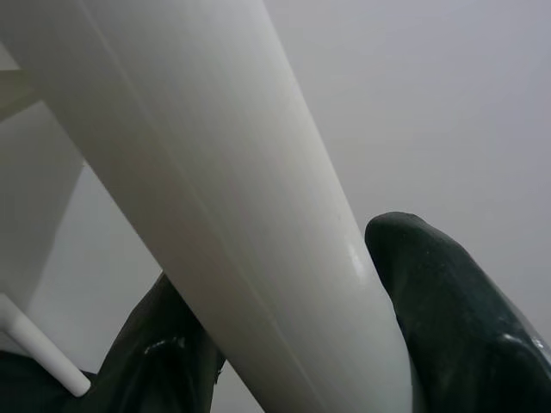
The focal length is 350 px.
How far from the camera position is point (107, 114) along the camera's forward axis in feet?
0.189

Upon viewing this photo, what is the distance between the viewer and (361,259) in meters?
0.062

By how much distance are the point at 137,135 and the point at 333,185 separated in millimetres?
34

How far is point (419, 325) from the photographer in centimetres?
6.3

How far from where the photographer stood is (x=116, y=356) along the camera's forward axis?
0.197 ft

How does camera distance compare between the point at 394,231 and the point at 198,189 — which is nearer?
the point at 198,189

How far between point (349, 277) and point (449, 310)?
0.72 inches

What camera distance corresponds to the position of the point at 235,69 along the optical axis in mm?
55

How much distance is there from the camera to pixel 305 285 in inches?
2.21

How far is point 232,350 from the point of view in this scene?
0.062 meters

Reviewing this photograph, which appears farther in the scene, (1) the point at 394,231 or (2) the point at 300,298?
(1) the point at 394,231

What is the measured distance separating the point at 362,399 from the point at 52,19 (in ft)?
0.257

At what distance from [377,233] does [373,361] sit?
1.25 inches

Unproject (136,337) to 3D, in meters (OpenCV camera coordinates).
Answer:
(-0.024, 0.024, 0.061)

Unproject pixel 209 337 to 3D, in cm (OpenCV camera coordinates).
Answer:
(-1.2, 2.6, 6.6)

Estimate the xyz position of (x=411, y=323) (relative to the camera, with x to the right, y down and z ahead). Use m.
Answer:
(0.026, 0.022, 0.064)

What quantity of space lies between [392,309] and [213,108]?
4.9cm

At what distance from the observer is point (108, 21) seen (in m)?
0.051

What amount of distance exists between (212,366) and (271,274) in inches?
1.09

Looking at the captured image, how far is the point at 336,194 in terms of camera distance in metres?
0.061
